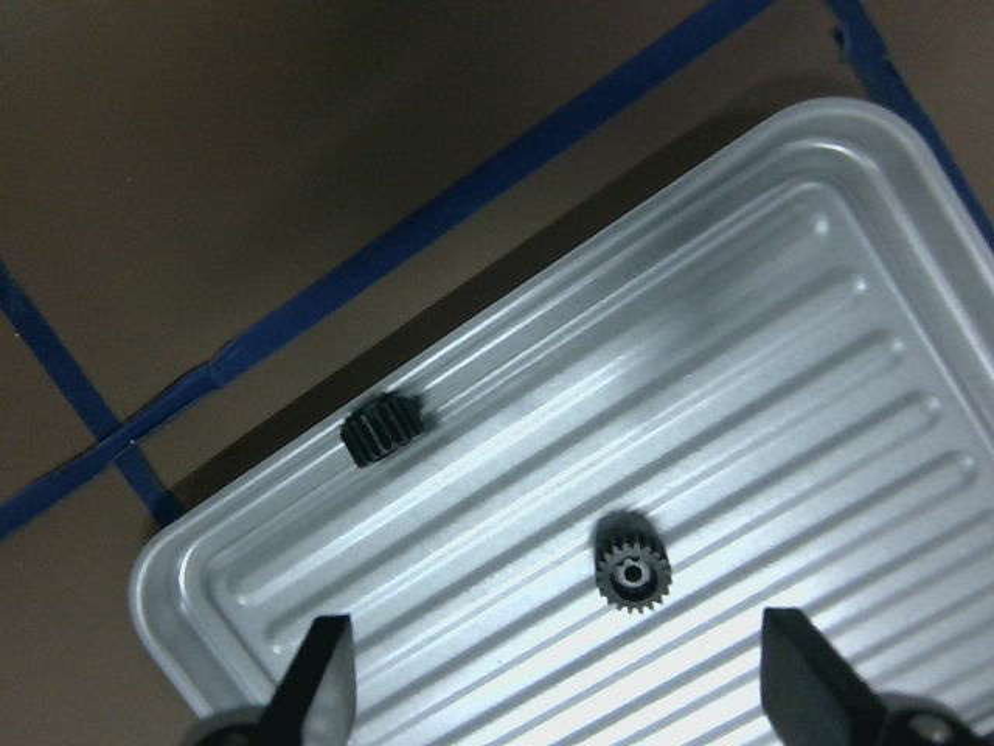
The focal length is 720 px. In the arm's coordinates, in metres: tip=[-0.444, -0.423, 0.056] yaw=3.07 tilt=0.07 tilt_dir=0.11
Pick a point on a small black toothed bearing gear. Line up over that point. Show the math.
Small black toothed bearing gear: pixel (632, 575)
Spot straight below the gripper: (554, 540)
Error right in the picture: about 0.023 m
Error up in the picture: about -0.008 m
Picture right, in the arm's axes = (cos(yaw), sin(yaw)) = (cos(3.07), sin(3.07)) = (-0.997, 0.072)
Picture up, in the arm's axes = (-sin(yaw), cos(yaw)) = (-0.072, -0.997)
Move = error right * picture right + error up * picture up = 0.023 * (-0.997, 0.072) + (-0.008) * (-0.072, -0.997) = (-0.022, 0.010) m
Target = tip + move = (-0.444, -0.423) + (-0.022, 0.010) = (-0.466, -0.413) m
Distance to move = sqrt((-0.022)^2 + 0.010^2) = 0.024 m
Lined up already (within 0.02 m)? 0.024 >= 0.02, so no
